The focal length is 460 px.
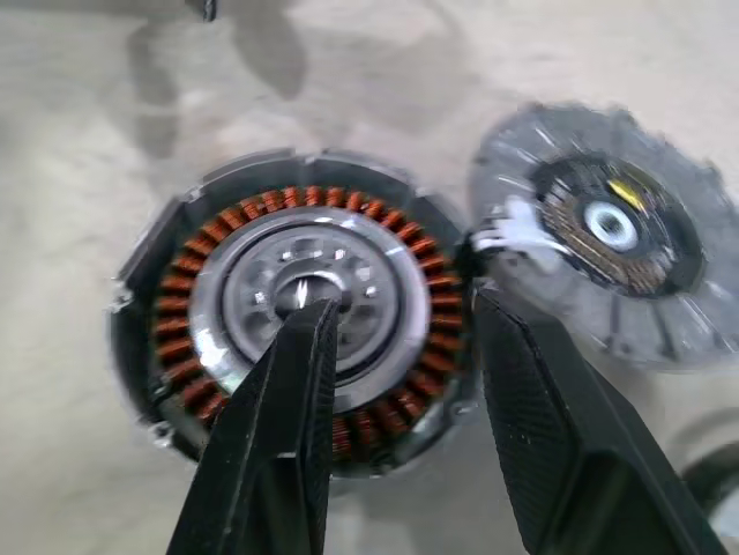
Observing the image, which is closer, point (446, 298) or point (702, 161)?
point (446, 298)

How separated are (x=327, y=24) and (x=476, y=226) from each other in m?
0.14

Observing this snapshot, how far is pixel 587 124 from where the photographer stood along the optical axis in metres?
0.15

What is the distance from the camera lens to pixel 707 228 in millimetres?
138

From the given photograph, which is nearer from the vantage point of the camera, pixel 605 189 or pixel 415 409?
pixel 415 409

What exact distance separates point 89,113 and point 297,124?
78 mm

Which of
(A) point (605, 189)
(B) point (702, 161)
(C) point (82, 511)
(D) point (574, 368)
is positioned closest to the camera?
(D) point (574, 368)

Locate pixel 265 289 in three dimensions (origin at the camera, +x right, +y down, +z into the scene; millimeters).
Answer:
(-25, 3, 117)

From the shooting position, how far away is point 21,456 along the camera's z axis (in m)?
0.11

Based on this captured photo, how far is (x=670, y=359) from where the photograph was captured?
11.6 centimetres

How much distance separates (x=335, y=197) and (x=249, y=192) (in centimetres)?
2.6

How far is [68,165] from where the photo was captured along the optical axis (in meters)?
0.16

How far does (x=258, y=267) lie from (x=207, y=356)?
2.6 cm

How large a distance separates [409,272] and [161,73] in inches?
5.52

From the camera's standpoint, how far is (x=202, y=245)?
0.12 m

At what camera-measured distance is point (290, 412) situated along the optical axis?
62 mm

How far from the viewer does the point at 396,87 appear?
0.20m

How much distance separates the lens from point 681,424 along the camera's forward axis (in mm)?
135

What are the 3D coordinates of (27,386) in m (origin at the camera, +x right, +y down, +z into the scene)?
(-0.089, 0.029, 0.119)

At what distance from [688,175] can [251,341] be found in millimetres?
147

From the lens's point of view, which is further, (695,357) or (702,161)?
(702,161)

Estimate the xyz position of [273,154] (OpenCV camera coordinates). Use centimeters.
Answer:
(-2.6, -3.6, 13.2)

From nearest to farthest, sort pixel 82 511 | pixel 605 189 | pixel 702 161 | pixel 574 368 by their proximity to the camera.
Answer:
pixel 574 368, pixel 82 511, pixel 605 189, pixel 702 161
